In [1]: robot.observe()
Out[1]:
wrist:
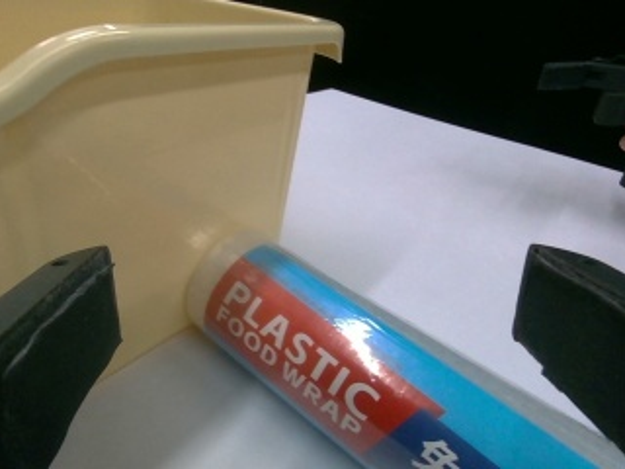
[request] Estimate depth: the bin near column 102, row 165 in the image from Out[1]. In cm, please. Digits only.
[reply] 14.1
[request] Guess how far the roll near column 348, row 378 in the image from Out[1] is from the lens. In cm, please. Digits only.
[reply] 16.4
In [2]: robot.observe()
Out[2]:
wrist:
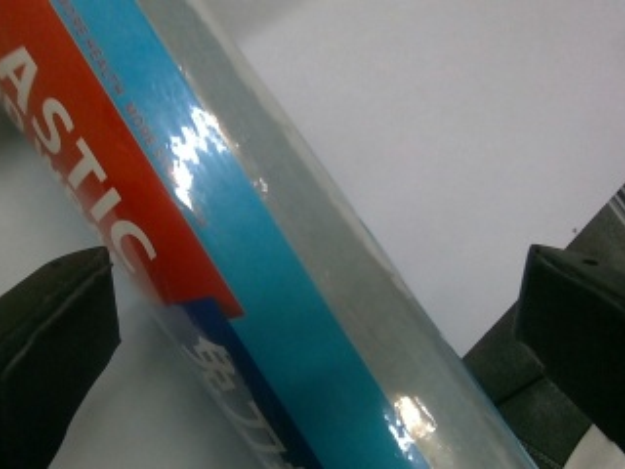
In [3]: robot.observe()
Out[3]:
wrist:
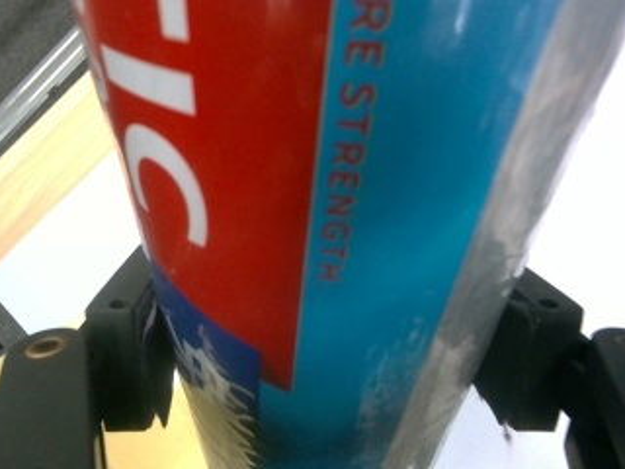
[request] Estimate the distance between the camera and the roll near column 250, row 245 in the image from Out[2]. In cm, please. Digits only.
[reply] 8.5
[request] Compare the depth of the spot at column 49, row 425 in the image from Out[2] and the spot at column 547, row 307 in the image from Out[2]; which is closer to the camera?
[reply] spot at column 49, row 425 in the image from Out[2]
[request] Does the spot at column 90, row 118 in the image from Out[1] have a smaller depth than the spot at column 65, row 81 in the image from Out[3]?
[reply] Yes.
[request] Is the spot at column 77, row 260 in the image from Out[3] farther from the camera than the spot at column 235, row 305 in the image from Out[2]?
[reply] Yes.
